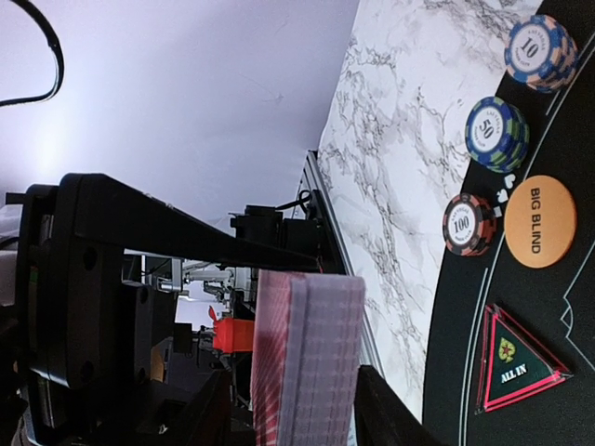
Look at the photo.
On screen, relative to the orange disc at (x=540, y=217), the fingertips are lower.
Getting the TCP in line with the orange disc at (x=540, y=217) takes 13.0 centimetres to the right and 3.1 centimetres up.
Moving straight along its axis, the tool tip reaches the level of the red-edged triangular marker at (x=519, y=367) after 1.9 centimetres.
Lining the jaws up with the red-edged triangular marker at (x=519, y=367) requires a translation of 12.2 centimetres to the right and 4.0 centimetres down.
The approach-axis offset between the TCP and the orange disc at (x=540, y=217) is 5.7 centimetres.
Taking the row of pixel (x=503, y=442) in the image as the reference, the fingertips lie above it.
